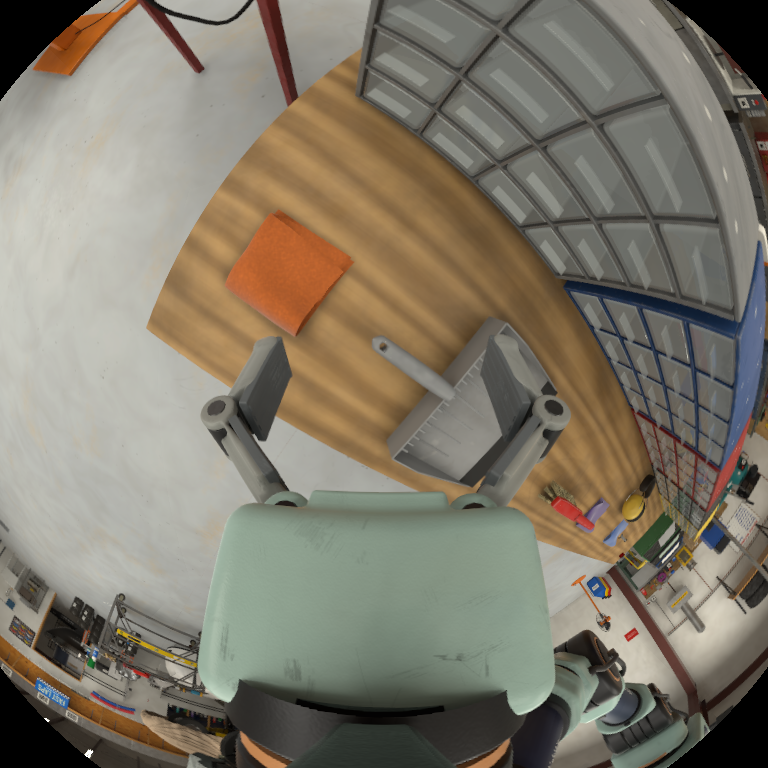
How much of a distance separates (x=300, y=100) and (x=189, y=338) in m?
0.359

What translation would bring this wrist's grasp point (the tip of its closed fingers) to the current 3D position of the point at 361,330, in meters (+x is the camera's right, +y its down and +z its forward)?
(-0.030, -0.055, 0.233)

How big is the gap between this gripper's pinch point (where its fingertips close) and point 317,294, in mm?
236

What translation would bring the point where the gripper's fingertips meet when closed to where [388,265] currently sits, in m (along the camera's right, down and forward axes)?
(0.005, -0.135, 0.206)

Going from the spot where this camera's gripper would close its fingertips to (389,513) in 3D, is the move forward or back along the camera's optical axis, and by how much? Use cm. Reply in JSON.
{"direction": "back", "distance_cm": 7.9}

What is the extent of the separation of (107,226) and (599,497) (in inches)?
93.67

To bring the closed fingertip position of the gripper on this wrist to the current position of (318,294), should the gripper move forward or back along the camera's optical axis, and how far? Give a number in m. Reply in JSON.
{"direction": "forward", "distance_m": 0.200}

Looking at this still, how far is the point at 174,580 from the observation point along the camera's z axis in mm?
1863

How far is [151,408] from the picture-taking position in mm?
1231

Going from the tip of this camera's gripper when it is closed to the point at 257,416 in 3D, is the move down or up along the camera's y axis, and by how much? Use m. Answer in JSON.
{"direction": "down", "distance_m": 0.027}

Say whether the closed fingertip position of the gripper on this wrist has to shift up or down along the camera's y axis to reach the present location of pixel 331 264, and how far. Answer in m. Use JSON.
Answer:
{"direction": "up", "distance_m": 0.130}

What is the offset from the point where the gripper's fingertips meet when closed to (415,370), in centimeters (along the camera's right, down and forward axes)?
(3.7, -0.1, 20.3)

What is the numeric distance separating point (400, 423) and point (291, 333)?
0.207 metres

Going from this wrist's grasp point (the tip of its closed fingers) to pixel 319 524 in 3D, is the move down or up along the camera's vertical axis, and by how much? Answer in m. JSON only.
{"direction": "down", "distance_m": 0.043}

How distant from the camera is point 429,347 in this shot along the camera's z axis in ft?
1.286

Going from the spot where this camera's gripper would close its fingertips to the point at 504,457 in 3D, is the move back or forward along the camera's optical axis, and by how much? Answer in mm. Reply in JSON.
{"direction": "back", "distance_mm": 58}

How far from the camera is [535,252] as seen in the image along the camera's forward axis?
0.358m

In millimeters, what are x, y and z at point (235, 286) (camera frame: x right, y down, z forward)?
(-183, -120, 307)

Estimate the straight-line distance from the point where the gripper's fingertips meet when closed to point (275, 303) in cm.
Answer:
23.6

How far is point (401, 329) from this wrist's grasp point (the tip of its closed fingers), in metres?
0.249
